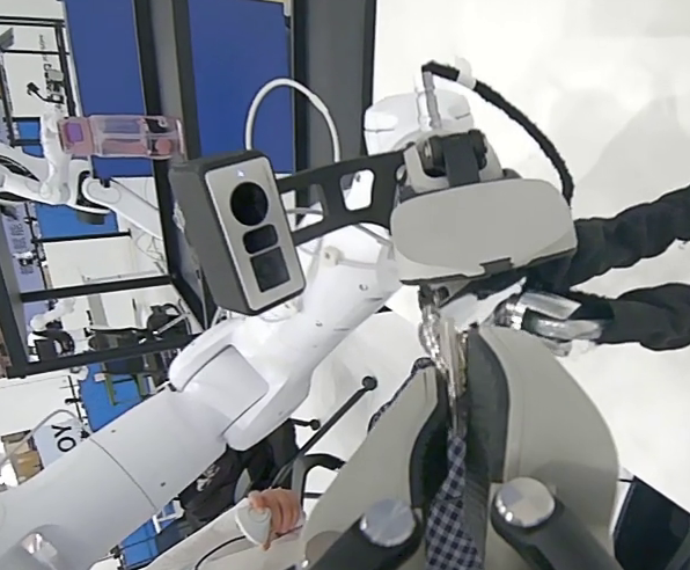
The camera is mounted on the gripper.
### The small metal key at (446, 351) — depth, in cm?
Roughly 12.1 centimetres from the viewpoint.

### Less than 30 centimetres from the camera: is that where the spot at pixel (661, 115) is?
no

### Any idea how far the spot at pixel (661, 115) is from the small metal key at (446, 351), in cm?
Best guess: 37.2 centimetres.

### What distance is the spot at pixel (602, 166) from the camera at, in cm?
Its depth is about 44.6 centimetres.

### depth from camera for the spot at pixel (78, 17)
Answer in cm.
Estimated at 197.0 centimetres.

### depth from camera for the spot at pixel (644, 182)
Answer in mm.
That's 410 millimetres.

